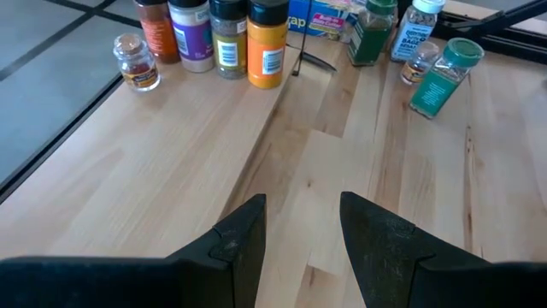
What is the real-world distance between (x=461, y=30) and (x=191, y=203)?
59.2cm

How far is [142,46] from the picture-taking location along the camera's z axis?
31.7cm

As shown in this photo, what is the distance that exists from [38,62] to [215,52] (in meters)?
1.843

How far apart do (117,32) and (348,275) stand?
2.086 meters

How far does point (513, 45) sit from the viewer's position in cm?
52.6

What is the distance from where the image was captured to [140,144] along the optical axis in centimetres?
30.6

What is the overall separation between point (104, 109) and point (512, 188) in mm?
528

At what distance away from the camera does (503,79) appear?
1.622 ft

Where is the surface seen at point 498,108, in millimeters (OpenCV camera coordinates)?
(368, -80, 450)

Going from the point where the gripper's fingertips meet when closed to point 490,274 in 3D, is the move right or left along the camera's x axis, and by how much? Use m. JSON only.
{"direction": "right", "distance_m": 0.021}

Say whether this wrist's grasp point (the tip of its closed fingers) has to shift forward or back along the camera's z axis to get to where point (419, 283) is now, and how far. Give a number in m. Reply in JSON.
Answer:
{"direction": "back", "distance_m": 0.053}

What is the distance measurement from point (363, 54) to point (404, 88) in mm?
89

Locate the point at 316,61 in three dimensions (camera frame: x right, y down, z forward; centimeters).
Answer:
(7.2, -16.5, 47.8)

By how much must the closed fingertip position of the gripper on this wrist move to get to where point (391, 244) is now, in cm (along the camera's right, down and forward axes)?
(1.8, 0.2, -4.3)

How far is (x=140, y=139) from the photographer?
309 millimetres

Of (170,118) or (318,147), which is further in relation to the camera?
(318,147)

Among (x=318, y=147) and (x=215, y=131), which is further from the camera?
(x=318, y=147)

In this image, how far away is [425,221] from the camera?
0.328m

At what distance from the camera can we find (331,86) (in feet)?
1.472

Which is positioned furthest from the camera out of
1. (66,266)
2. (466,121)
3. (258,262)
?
(466,121)

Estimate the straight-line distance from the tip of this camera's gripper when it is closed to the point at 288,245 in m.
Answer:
0.206

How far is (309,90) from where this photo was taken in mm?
440

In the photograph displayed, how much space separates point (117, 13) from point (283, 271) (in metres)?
2.272

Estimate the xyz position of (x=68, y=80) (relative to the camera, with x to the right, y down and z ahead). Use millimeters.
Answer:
(-1145, -421, 1521)

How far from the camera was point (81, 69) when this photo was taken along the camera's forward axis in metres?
1.576

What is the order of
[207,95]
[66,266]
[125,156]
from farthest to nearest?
[207,95] > [125,156] > [66,266]
